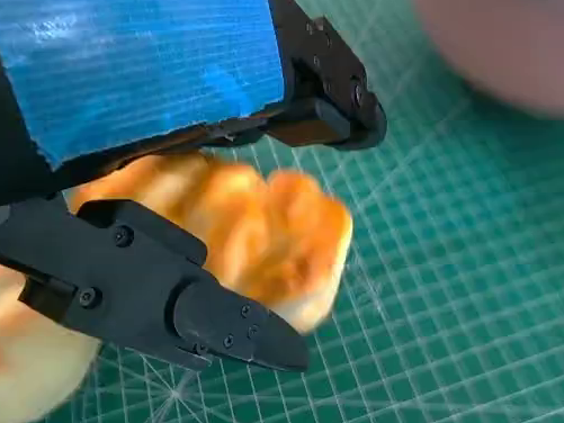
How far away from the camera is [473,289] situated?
0.583 feet

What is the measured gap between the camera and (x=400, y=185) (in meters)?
0.21

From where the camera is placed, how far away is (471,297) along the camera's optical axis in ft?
0.58

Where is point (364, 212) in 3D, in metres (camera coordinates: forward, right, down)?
(0.201, 0.038, 0.000)

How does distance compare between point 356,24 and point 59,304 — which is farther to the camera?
point 356,24

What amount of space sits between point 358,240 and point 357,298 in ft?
0.09

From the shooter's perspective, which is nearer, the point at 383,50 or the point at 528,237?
the point at 528,237

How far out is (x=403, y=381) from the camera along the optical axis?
16.0 cm

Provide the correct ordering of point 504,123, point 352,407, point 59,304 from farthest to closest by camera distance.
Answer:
point 504,123 > point 352,407 > point 59,304

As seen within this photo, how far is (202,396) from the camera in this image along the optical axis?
6.37 inches

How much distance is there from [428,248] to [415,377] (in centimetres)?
5.6

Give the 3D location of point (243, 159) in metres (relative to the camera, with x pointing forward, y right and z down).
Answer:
(0.222, -0.019, -0.026)

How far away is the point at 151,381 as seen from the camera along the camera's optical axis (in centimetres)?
16.6

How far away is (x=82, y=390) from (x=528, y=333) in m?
0.17

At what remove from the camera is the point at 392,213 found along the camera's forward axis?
200mm

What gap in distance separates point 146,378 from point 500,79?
0.632 ft

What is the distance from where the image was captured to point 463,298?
17.6 cm

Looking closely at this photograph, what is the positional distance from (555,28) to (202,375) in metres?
0.18

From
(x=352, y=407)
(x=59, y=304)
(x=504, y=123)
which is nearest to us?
(x=59, y=304)

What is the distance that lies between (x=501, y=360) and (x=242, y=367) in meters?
0.10

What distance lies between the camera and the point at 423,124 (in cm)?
22.8

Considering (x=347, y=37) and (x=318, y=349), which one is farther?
(x=347, y=37)

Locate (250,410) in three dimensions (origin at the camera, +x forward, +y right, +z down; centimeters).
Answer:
(15.9, -1.2, 7.3)
